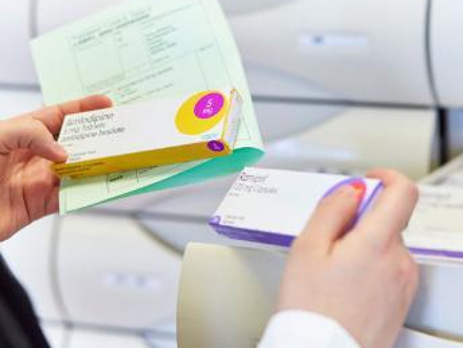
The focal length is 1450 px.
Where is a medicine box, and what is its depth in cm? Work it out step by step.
Pixel: (150, 134)
Endpoints: (54, 166), (240, 116)
Size in the image = √((240 - 54)² + (166 - 116)²) = 193 px
True size ≈ 12.8 cm
Distance = focal length × true size / size in the image = 1450 × 12.8 / 193 = 96.2 cm
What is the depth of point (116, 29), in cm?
106.0
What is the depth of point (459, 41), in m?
1.16
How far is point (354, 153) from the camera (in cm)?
124.5
